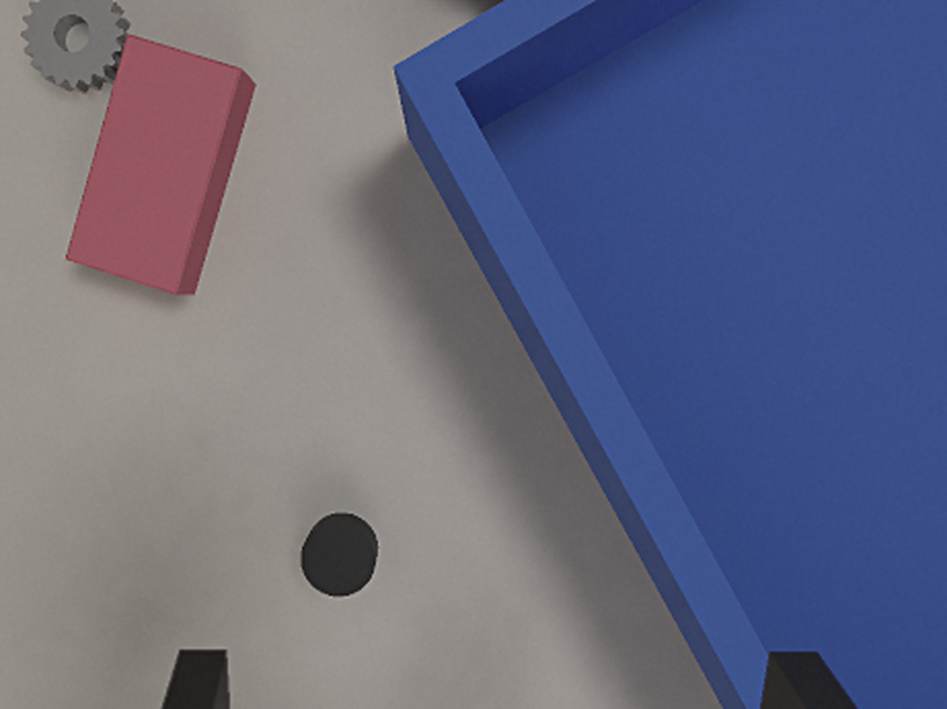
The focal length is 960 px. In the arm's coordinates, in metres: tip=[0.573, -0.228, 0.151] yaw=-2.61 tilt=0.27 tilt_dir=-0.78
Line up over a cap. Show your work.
Cap: pixel (339, 553)
Where the gripper would land: (464, 472)
Error right in the picture ~ -0.031 m
Error up in the picture ~ -0.019 m
Picture right, in the arm's axes = (cos(yaw), sin(yaw)) = (cos(-2.61), sin(-2.61)) = (-0.862, -0.507)
Picture up, in the arm's axes = (-sin(yaw), cos(yaw)) = (0.507, -0.862)
Move = error right * picture right + error up * picture up = -0.031 * (-0.862, -0.507) + (-0.019) * (0.507, -0.862) = (0.017, 0.032) m
New position = tip + move = (0.573, -0.228) + (0.017, 0.032) = (0.590, -0.196) m
Distance to move = sqrt(0.017**2 + 0.032**2) = 0.036 m
Lined up before moving (within 0.02 m)? 0.036 >= 0.02, so no
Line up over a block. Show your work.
Block: pixel (161, 165)
Where the gripper would land: (464, 472)
Error right in the picture ~ -0.072 m
Error up in the picture ~ 0.075 m
Picture right, in the arm's axes = (cos(yaw), sin(yaw)) = (cos(-2.61), sin(-2.61)) = (-0.862, -0.507)
Picture up, in the arm's axes = (-sin(yaw), cos(yaw)) = (0.507, -0.862)
Move = error right * picture right + error up * picture up = -0.072 * (-0.862, -0.507) + 0.075 * (0.507, -0.862) = (0.100, -0.028) m
New position = tip + move = (0.573, -0.228) + (0.100, -0.028) = (0.673, -0.256) m
Distance to move = sqrt(0.100**2 + (-0.028)**2) = 0.104 m
Lined up before moving (within 0.02 m)? 0.104 >= 0.02, so no
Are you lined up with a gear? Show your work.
Gear: pixel (91, 56)
Where the gripper would land: (464, 472)
Error right in the picture ~ -0.092 m
Error up in the picture ~ 0.103 m
Picture right, in the arm's axes = (cos(yaw), sin(yaw)) = (cos(-2.61), sin(-2.61)) = (-0.862, -0.507)
Picture up, in the arm's axes = (-sin(yaw), cos(yaw)) = (0.507, -0.862)
Move = error right * picture right + error up * picture up = -0.092 * (-0.862, -0.507) + 0.103 * (0.507, -0.862) = (0.132, -0.042) m
New position = tip + move = (0.573, -0.228) + (0.132, -0.042) = (0.705, -0.270) m
Distance to move = sqrt(0.132**2 + (-0.042)**2) = 0.139 m
Lined up (within 0.02 m)? 0.139 >= 0.02, so no
